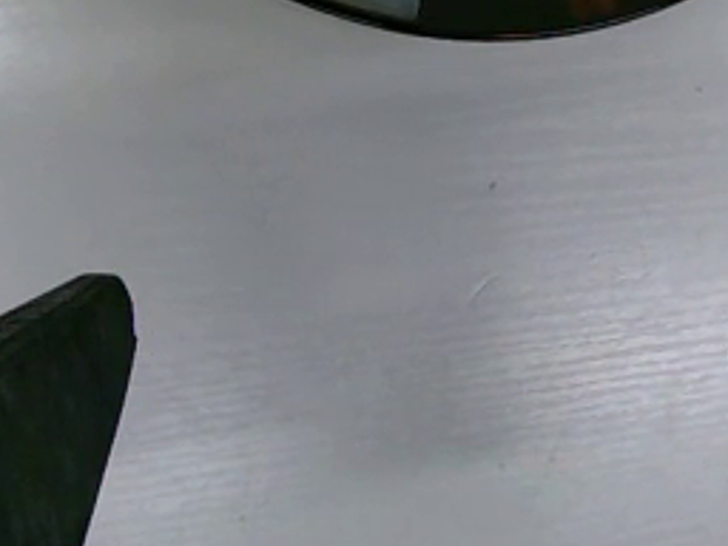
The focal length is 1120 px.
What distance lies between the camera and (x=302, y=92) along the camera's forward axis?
243 millimetres

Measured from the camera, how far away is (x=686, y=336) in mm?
281

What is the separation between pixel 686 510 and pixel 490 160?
0.367 ft

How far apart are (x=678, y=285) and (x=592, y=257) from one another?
0.025m

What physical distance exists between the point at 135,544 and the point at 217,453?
0.027m

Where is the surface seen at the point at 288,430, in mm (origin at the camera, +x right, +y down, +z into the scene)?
(-17, 36, 264)

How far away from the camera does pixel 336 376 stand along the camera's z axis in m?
0.262

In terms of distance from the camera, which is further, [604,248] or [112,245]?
[604,248]

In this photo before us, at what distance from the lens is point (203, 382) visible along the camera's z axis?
256 millimetres

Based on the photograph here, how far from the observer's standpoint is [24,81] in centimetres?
23.1

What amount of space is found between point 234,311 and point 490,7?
8.7 cm

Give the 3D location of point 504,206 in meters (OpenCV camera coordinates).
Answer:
(0.033, -0.016, 0.261)

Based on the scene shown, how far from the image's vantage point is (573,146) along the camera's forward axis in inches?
10.26

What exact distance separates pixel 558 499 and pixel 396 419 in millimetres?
50

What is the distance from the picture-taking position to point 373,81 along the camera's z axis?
0.807ft

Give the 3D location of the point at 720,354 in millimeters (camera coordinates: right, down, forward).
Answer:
(93, 21, 285)

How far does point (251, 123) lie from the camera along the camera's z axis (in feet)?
0.796

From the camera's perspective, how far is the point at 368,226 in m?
0.255

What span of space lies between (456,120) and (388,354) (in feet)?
0.186
